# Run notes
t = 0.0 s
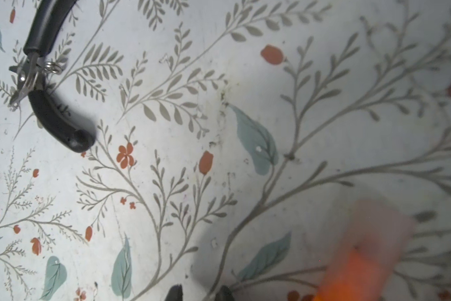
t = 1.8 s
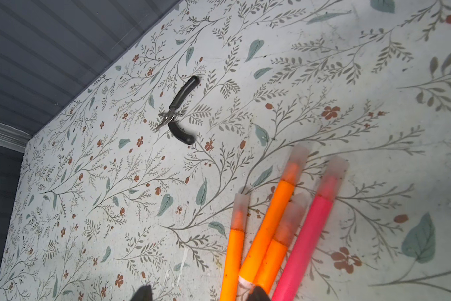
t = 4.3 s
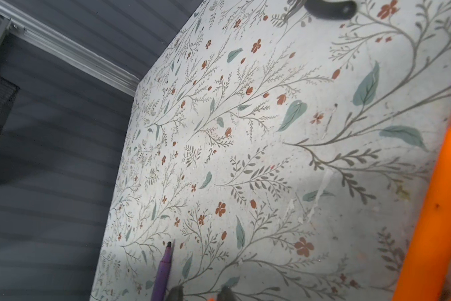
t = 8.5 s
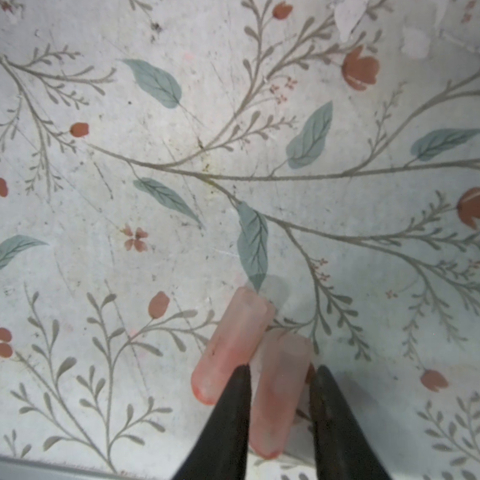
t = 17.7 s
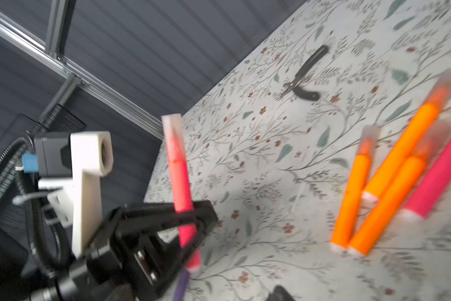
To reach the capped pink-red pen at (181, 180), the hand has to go left.
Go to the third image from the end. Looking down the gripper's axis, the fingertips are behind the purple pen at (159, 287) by six inches.
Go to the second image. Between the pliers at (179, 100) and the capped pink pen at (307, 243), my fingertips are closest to the capped pink pen.
